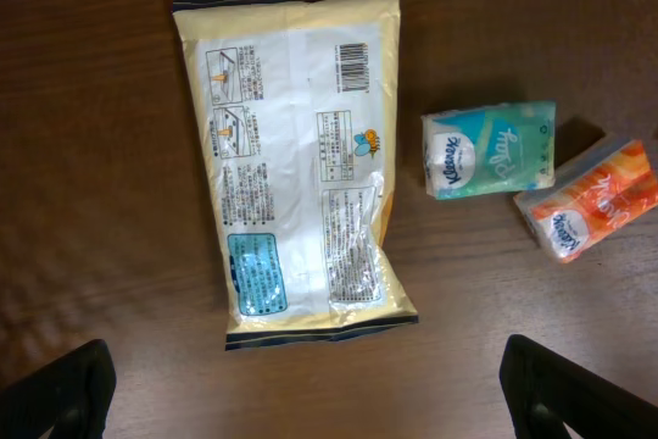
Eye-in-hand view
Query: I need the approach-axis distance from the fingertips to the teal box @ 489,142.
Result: 6.4 in.
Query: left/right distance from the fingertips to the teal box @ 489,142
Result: Right: 4.3 in.
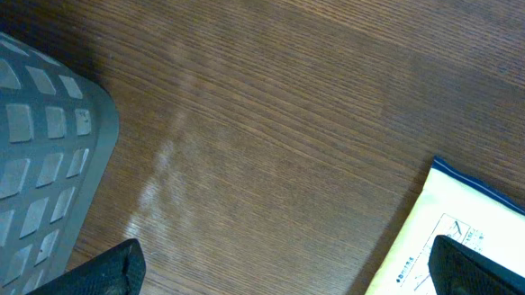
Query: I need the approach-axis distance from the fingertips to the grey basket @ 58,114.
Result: 3.8 in.
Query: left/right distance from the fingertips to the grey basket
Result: Left: 5.5 in.
